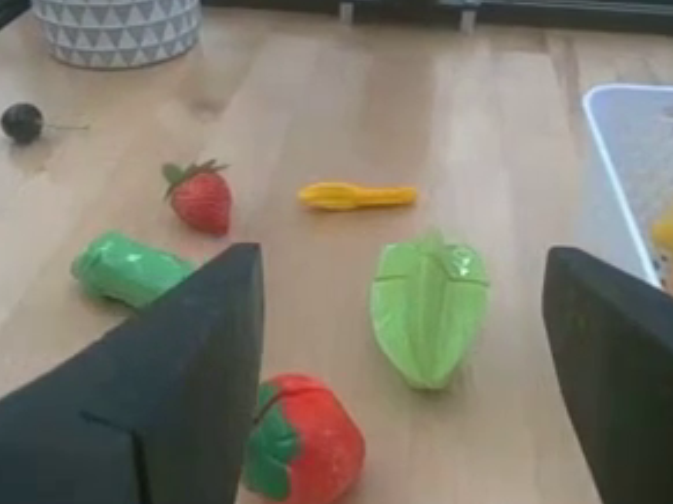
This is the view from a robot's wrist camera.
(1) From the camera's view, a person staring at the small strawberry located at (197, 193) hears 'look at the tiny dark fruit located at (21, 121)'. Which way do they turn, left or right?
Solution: Left
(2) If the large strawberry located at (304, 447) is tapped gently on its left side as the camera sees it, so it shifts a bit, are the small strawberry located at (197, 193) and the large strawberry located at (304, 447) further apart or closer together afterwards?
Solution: Further apart
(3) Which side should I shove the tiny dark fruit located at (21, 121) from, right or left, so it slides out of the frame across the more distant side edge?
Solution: Left
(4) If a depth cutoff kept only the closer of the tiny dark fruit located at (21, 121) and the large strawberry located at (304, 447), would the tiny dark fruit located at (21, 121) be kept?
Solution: No
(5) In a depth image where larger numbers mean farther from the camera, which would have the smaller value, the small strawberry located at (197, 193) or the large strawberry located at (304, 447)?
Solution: The large strawberry
